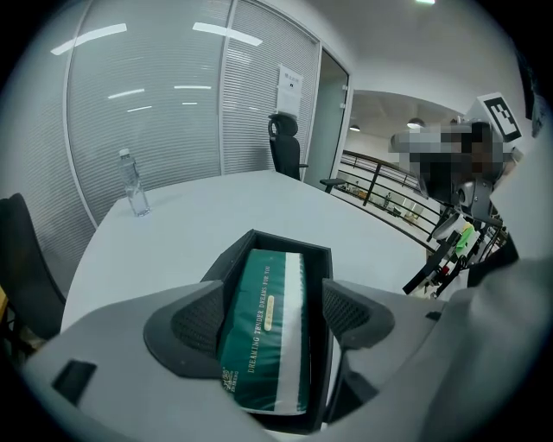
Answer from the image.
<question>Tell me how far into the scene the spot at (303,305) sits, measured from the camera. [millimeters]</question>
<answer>In this image, the depth of the spot at (303,305) is roughly 115 mm.</answer>
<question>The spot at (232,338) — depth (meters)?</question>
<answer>The spot at (232,338) is at a depth of 0.085 m.</answer>
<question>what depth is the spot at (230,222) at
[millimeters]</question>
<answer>Looking through the camera, the spot at (230,222) is about 364 mm away.</answer>
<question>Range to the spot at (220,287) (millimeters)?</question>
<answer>The camera is separated from the spot at (220,287) by 77 mm.</answer>
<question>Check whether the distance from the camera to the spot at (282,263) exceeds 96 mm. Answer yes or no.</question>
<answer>Yes.</answer>
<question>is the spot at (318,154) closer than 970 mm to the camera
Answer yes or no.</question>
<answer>No.</answer>
